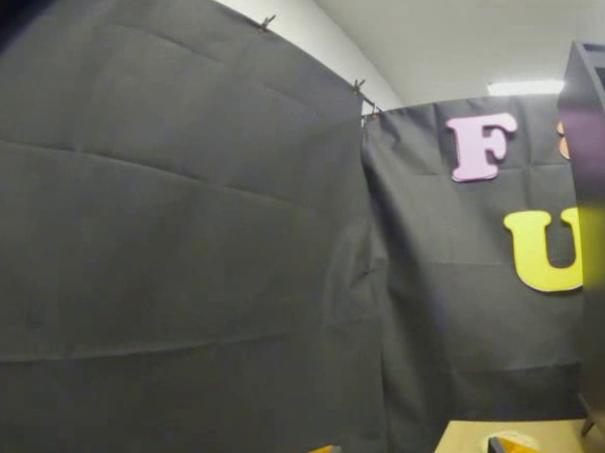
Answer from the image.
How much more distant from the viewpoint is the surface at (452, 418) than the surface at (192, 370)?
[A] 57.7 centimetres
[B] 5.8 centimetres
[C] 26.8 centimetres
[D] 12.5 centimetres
[C] 26.8 centimetres
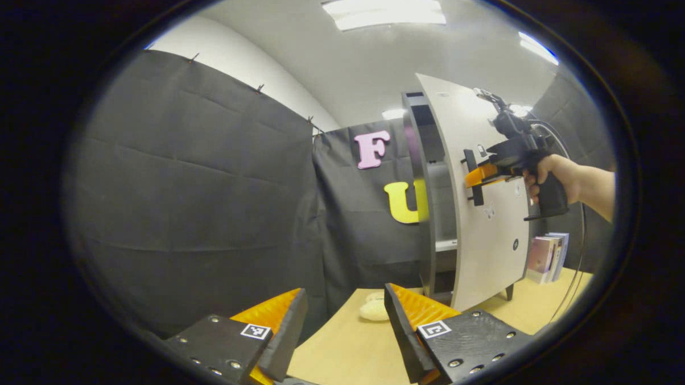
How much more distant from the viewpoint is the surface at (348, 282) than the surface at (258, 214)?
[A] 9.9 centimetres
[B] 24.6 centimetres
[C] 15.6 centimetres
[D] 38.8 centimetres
[B] 24.6 centimetres
